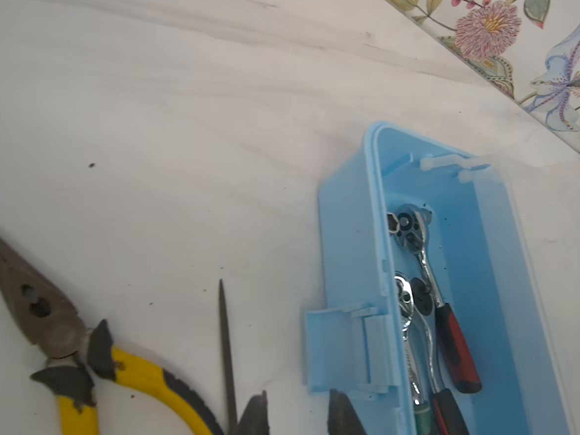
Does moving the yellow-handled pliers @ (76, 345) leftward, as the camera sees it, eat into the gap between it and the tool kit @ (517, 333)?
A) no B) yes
A
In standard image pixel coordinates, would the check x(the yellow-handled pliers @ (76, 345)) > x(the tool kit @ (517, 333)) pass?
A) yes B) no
B
